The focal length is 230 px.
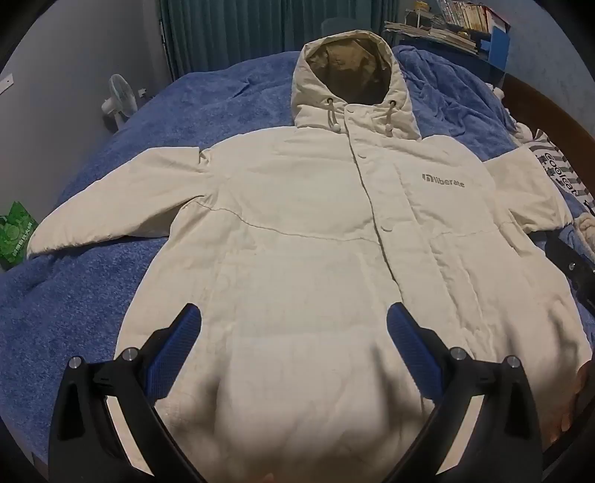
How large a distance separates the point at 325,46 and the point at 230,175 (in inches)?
15.65

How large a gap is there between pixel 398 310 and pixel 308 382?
0.085 meters

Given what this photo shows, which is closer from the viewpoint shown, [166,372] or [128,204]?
[166,372]

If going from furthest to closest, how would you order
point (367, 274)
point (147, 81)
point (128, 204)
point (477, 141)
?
point (147, 81), point (477, 141), point (128, 204), point (367, 274)

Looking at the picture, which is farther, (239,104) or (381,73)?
(239,104)

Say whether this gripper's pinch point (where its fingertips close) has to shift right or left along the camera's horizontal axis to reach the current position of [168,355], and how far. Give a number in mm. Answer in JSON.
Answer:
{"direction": "left", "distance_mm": 49}

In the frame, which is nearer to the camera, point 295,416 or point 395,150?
point 295,416

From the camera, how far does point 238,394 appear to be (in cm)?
13.1

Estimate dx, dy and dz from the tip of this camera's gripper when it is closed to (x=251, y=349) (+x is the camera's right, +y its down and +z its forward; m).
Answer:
(-0.034, 0.046, 0.027)

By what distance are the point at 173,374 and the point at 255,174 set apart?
0.964ft

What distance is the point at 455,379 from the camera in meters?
0.051

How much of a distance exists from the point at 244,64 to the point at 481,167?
0.951 meters

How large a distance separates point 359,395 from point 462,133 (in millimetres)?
786

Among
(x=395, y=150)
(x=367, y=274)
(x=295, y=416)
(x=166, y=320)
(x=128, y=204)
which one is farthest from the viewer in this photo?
(x=395, y=150)

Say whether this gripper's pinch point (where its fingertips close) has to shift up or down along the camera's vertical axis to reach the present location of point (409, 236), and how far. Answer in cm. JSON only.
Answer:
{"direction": "up", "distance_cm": 4.3}

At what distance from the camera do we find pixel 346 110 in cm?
39.3

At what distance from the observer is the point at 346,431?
0.366 feet

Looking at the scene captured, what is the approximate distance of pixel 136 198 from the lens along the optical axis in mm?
279

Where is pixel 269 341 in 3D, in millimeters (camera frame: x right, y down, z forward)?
(-21, 75, 163)

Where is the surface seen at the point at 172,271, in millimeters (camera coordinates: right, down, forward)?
(-119, 28, 197)

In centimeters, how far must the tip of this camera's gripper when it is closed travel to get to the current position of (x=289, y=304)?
6.1

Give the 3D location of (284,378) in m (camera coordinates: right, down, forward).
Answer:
(-0.008, 0.095, 0.141)

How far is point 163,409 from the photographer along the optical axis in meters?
0.112

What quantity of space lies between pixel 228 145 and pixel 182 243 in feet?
0.830

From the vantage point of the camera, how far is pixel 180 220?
0.807 feet

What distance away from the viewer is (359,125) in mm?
392

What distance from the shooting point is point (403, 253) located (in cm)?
23.4
